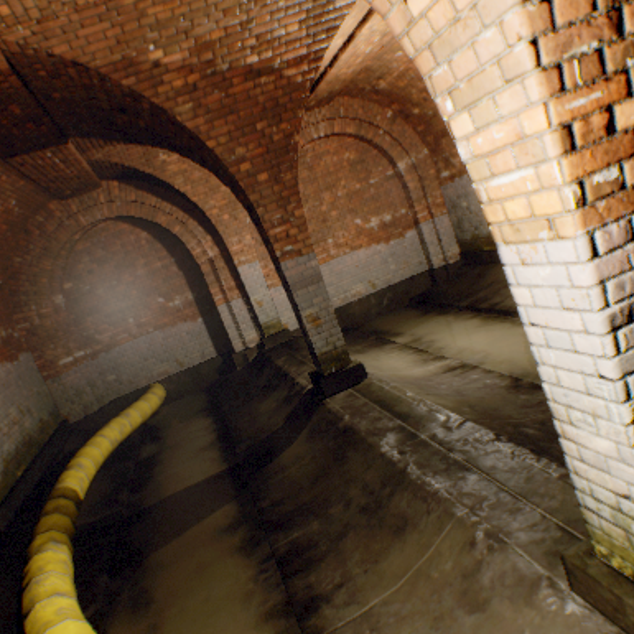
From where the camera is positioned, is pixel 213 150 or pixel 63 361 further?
pixel 63 361

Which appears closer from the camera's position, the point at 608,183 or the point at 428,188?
the point at 608,183

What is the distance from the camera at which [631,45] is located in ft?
6.01

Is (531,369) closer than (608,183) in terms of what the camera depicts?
No

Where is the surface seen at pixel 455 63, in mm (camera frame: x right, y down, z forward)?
(494, -916, 2030)

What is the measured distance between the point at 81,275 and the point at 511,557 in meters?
10.4

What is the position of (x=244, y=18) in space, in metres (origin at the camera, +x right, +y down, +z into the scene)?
(-0.71, -2.82, 5.18)

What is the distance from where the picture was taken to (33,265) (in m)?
10.1

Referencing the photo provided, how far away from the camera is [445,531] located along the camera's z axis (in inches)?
140

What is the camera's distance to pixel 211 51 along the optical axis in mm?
5294

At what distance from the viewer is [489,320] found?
30.4ft

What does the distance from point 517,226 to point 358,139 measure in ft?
34.8

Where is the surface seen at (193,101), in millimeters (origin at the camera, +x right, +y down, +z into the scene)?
(-1317, -2249, 5608)

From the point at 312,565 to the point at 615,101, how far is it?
12.0ft

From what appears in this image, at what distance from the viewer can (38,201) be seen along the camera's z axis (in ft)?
31.1

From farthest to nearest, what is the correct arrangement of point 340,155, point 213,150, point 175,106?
point 340,155 > point 213,150 > point 175,106

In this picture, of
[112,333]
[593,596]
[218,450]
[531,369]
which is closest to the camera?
[593,596]

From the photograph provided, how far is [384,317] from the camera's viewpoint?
40.6ft

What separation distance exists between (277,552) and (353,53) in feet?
23.8

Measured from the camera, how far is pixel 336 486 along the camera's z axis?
500 centimetres

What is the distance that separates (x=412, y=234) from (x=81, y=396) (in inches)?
326

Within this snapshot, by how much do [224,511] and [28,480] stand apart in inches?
145

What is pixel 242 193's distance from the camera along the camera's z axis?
6510mm
